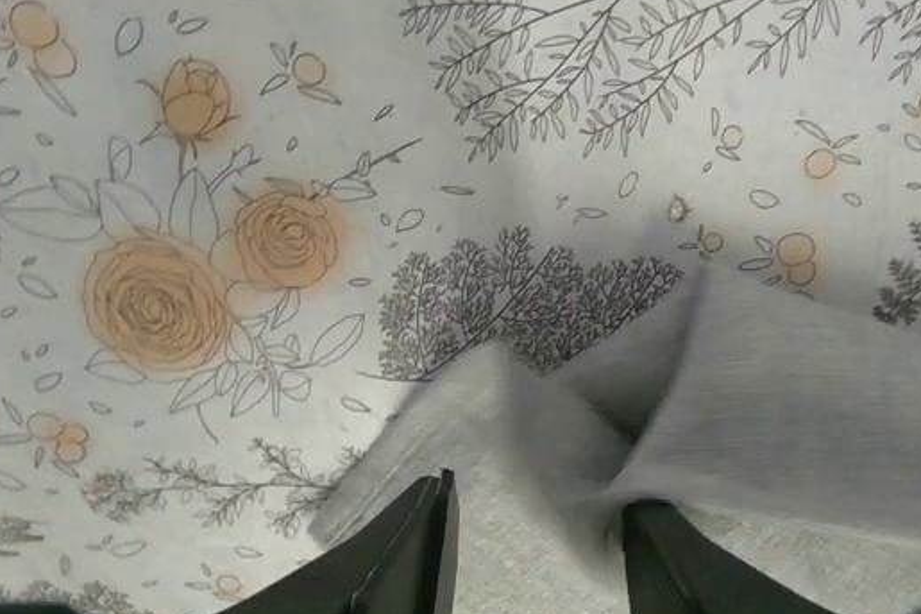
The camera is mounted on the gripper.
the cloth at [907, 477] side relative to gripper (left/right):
right
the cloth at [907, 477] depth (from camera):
16.9 cm
